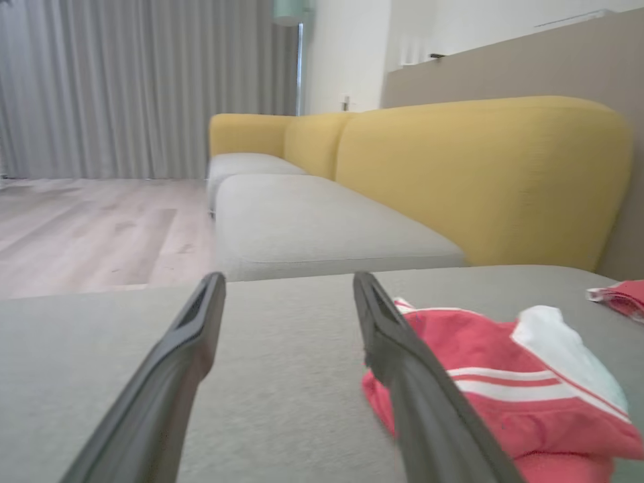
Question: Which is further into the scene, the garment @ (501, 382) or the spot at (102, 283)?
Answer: The spot at (102, 283).

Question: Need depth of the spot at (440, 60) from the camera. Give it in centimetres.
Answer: 145.6 centimetres.

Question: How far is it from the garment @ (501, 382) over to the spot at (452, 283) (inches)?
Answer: 12.3 inches.

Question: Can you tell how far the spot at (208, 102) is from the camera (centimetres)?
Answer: 329.6 centimetres.

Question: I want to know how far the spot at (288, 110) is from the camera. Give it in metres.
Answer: 3.584 metres.

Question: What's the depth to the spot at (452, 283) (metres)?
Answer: 0.487 metres.

